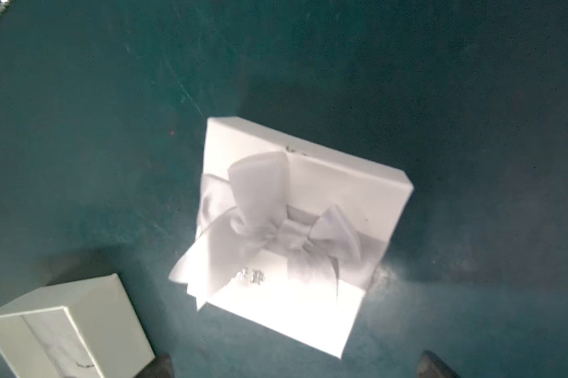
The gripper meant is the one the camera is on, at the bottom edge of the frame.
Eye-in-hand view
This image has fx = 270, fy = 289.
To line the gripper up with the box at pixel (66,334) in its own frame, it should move 14.2 cm to the left and 4.9 cm down.
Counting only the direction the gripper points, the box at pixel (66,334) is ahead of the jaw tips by 5.6 cm.
